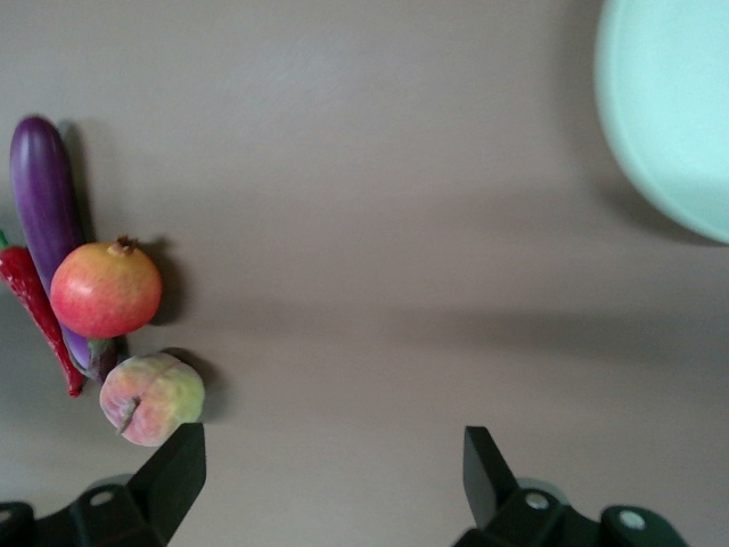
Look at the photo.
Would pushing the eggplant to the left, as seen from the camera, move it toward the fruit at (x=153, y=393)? no
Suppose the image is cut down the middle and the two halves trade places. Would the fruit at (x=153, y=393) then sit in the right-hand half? yes
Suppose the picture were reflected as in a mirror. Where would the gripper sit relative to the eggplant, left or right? left
